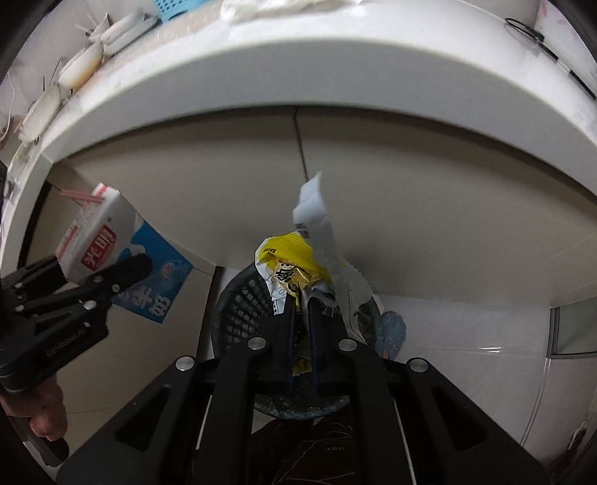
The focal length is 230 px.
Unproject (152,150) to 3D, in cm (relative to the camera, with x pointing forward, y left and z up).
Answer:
(18.7, 15.7, 9.6)

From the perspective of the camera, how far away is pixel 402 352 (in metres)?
0.713

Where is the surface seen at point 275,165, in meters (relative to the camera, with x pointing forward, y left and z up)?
(0.194, 0.026, 0.068)

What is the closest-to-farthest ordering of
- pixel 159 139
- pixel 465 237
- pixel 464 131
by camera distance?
pixel 464 131 < pixel 159 139 < pixel 465 237

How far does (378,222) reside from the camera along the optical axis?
25.5 centimetres

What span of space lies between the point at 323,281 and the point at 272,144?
0.381 ft

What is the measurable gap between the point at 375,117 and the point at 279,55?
70mm

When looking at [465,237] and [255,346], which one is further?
[465,237]

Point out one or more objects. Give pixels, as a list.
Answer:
- carton (97, 238)

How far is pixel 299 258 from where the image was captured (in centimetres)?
11.2

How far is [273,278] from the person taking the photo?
0.113m

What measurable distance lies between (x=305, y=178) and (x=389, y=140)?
8.9cm

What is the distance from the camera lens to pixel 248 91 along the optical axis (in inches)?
3.86

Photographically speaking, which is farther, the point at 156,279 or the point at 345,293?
the point at 156,279

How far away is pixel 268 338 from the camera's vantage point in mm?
82

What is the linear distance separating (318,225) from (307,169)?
11.8 cm

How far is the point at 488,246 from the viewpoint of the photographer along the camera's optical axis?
236 mm

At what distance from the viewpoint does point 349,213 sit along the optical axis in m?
0.252
